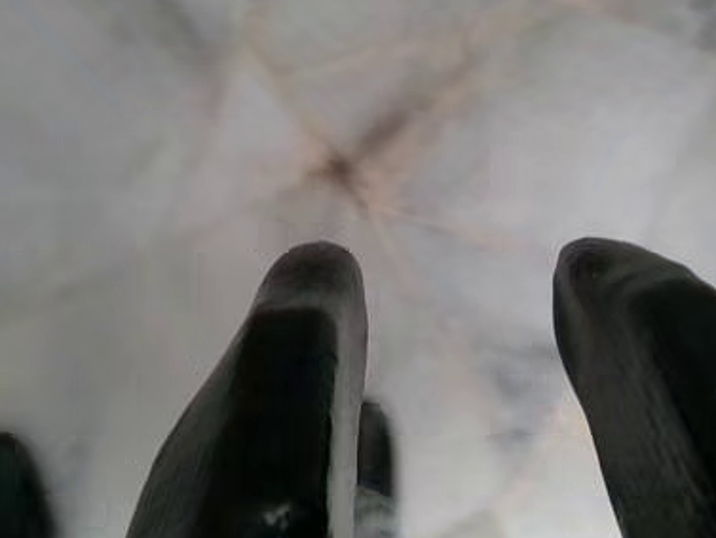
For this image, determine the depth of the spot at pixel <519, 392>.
64.2 centimetres
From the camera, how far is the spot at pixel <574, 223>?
65.9 centimetres
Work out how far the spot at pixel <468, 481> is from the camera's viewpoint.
63.4 centimetres
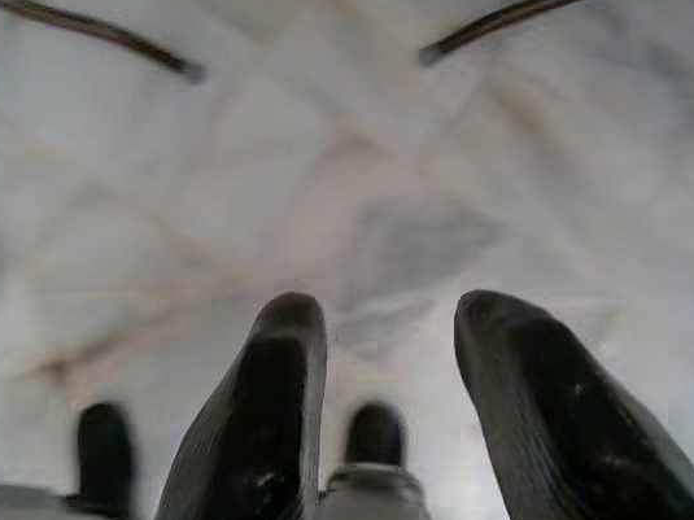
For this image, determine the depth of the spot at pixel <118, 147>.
74.3 centimetres
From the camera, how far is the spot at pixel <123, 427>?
61.7 centimetres
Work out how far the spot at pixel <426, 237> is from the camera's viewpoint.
68.9 centimetres
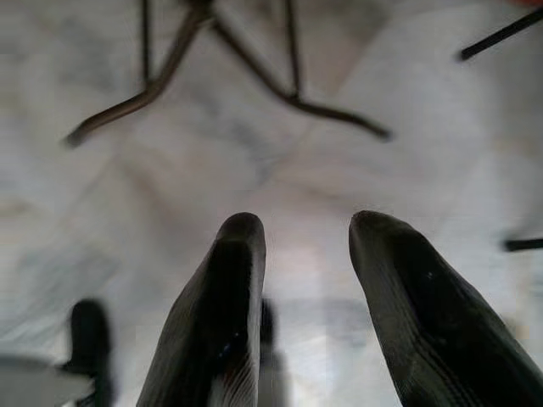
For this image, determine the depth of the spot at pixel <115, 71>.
78.6 centimetres
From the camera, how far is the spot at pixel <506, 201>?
75.9 centimetres
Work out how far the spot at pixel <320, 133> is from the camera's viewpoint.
73.2 centimetres
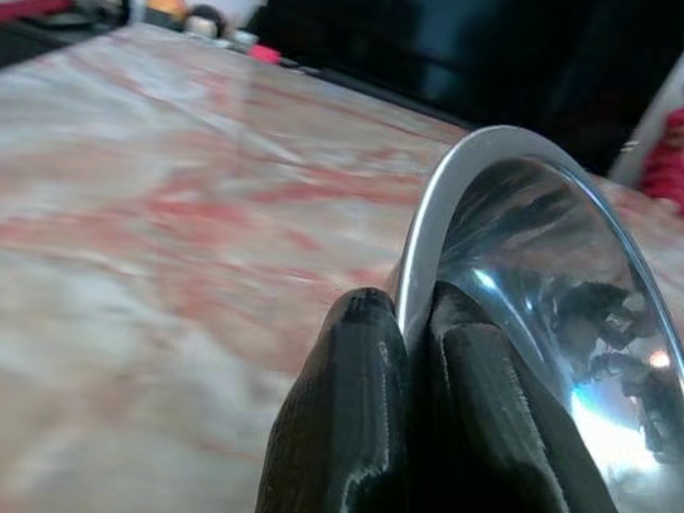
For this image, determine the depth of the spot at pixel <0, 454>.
16.2 centimetres
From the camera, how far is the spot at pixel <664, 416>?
17.9 centimetres
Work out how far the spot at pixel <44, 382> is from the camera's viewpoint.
18.9 centimetres
